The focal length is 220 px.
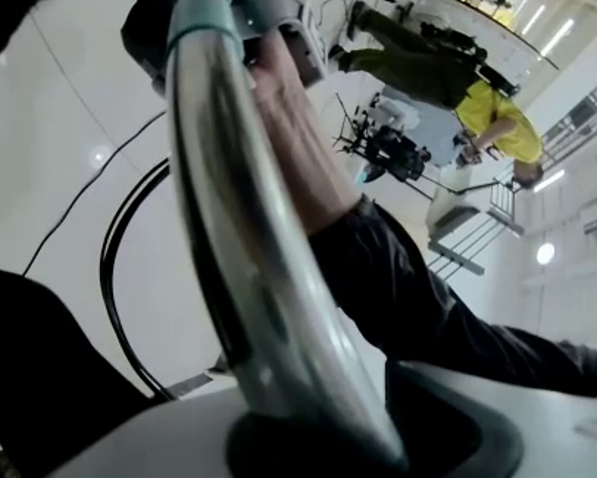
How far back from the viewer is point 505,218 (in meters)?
3.348

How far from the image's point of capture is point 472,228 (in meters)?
3.544

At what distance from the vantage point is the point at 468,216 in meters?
3.510

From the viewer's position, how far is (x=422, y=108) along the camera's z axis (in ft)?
9.541

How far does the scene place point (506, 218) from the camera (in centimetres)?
334.9

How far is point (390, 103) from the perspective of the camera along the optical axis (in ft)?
9.402

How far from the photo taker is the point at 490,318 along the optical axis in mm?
3292

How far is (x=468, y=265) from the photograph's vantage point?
3.068m
